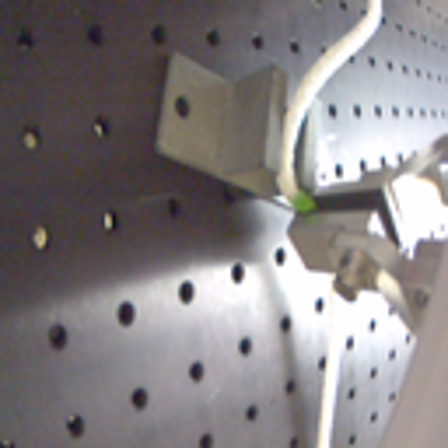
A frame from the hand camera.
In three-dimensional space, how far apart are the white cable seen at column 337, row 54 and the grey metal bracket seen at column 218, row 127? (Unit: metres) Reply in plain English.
Straight-line distance, the white cable seen at column 337, row 54 to the grey metal bracket seen at column 218, row 127: 0.050 m.
